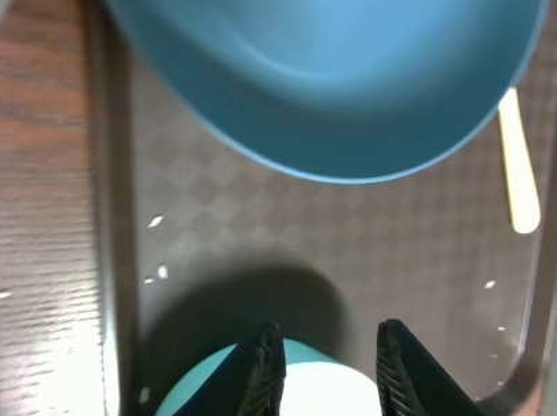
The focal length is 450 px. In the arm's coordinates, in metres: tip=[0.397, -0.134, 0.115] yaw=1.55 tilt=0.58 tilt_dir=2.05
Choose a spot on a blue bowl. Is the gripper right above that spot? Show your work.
Blue bowl: at (339, 45)
Going straight down, the gripper lands at: (187, 215)
Error right in the picture ≈ 0.074 m
Error up in the picture ≈ 0.078 m
Picture right, in the arm's axes = (cos(yaw), sin(yaw)) = (cos(1.55), sin(1.55)) = (0.021, 1.000)
Picture up, in the arm's axes = (-sin(yaw), cos(yaw)) = (-1.000, 0.021)
Move = error right · picture right + error up · picture up = 0.074 · (0.021, 1.000) + 0.078 · (-1.000, 0.021) = (-0.076, 0.076) m
Goal = tip + move = (0.397, -0.134) + (-0.076, 0.076) = (0.321, -0.058) m
Distance to move = √((-0.076)² + 0.076²) = 0.107 m
Lined up (within 0.02 m)? 0.107 ≥ 0.02, so no
